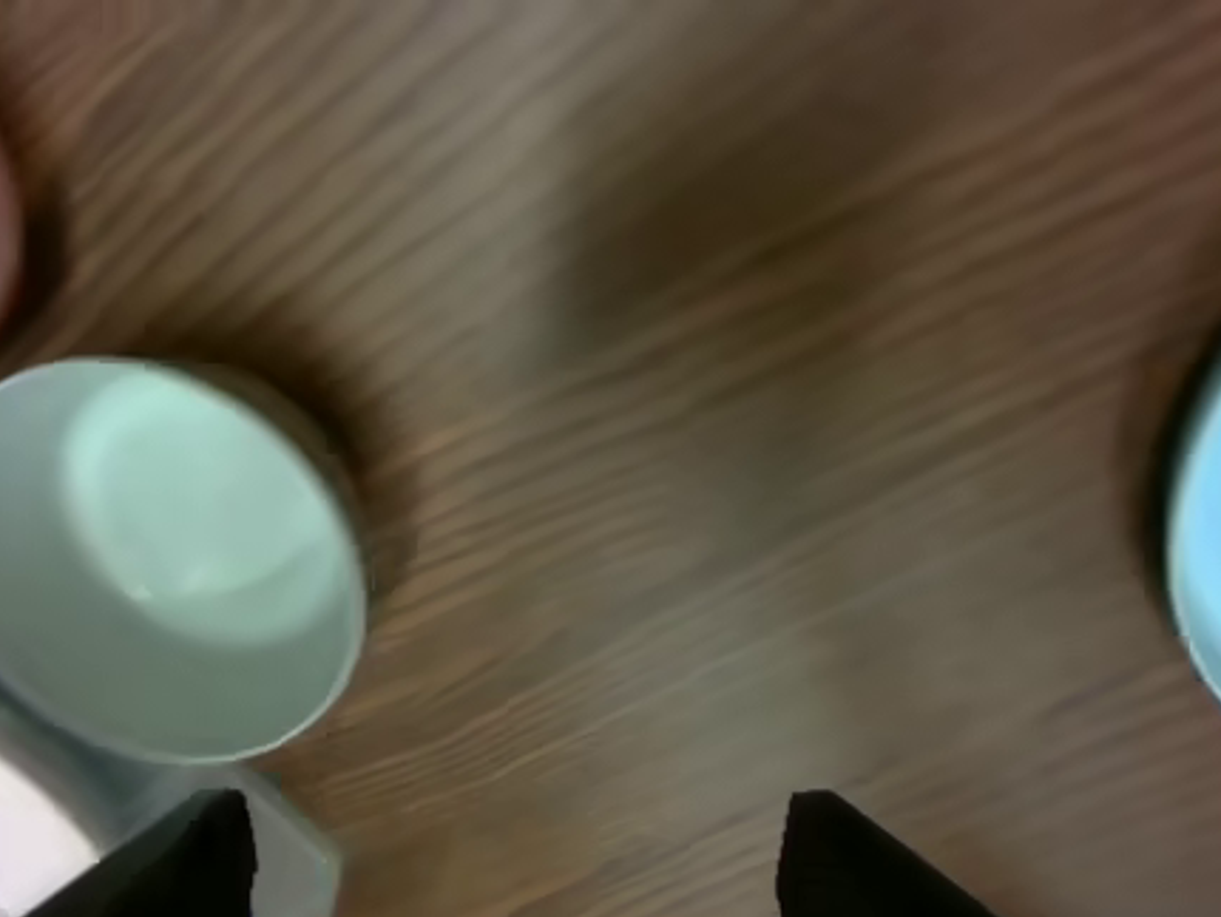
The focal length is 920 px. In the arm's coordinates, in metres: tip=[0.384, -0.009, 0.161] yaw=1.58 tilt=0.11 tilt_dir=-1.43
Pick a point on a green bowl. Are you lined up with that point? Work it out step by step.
Green bowl: at (146, 555)
Spot straight below the gripper: (573, 368)
Offset right in the picture ≈ -0.133 m
Offset up in the picture ≈ -0.066 m
Picture right, in the arm's axes = (cos(yaw), sin(yaw)) = (cos(1.58), sin(1.58)) = (-0.009, 1.000)
Picture up, in the arm's axes = (-sin(yaw), cos(yaw)) = (-1.000, -0.009)
Move = offset right * picture right + offset up * picture up = -0.133 * (-0.009, 1.000) + (-0.066) * (-1.000, -0.009) = (0.067, -0.132) m
Goal = tip + move = (0.384, -0.009) + (0.067, -0.132) = (0.451, -0.141) m
Distance to move = sqrt(0.067^2 + (-0.132)^2) = 0.148 m
Lined up (within 0.02 m)? 0.148 >= 0.02, so no
